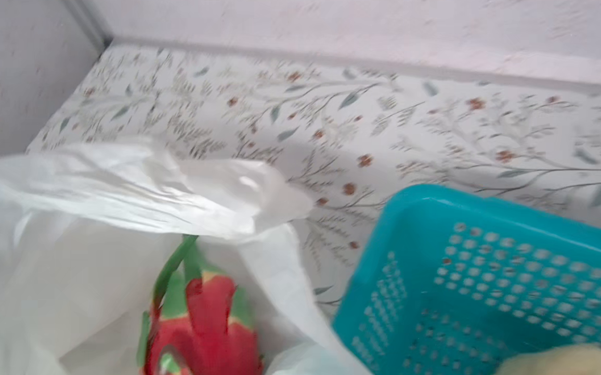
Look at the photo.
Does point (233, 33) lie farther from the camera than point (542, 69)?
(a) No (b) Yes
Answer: (b) Yes
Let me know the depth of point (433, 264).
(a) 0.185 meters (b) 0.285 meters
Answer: (b) 0.285 meters
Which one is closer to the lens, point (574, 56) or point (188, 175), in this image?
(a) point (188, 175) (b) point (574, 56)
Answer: (a) point (188, 175)
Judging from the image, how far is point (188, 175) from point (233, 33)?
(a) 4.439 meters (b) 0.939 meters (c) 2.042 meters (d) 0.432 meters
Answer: (d) 0.432 meters
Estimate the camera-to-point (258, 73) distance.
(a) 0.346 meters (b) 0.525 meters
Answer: (b) 0.525 meters
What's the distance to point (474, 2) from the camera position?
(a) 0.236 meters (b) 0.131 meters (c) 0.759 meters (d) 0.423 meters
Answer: (d) 0.423 meters
